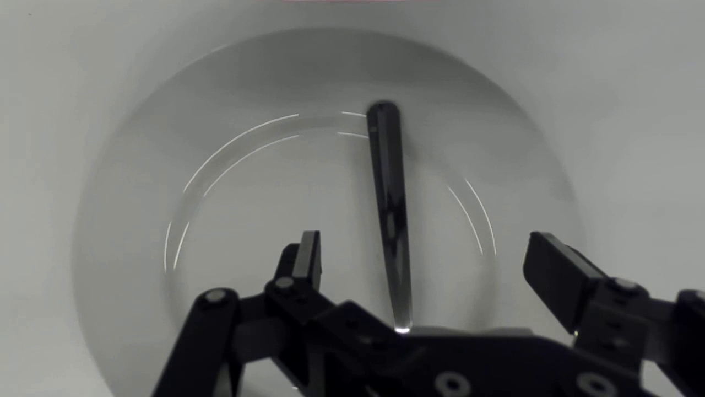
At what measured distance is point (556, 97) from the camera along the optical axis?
0.649 ft

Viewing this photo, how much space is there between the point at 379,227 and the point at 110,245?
0.457 feet

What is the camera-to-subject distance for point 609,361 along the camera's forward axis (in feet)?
0.256

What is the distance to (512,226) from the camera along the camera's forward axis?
196 mm

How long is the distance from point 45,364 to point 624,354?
0.288 metres

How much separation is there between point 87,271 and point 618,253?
11.24 inches

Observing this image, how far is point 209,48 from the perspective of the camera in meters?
0.194

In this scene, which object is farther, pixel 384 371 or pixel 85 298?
pixel 85 298

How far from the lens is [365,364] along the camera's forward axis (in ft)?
0.256

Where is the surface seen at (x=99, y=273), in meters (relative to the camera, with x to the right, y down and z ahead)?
(-0.128, 0.039, 0.195)

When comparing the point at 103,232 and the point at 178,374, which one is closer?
the point at 178,374

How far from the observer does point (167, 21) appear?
0.632 feet

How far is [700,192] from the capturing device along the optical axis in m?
0.205

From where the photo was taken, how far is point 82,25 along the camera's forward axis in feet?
0.635

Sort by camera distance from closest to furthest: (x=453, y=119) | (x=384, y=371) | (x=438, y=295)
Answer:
(x=384, y=371), (x=453, y=119), (x=438, y=295)

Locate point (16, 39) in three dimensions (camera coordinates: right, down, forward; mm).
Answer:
(-171, -82, 195)

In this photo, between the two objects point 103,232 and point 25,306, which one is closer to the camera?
point 103,232

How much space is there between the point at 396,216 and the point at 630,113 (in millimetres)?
136

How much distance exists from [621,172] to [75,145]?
29.5 cm

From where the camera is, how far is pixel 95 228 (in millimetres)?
190

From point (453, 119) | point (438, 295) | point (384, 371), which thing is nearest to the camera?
point (384, 371)

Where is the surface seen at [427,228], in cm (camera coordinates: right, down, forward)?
(4.3, 1.6, 20.2)

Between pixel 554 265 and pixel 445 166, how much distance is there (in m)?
0.076
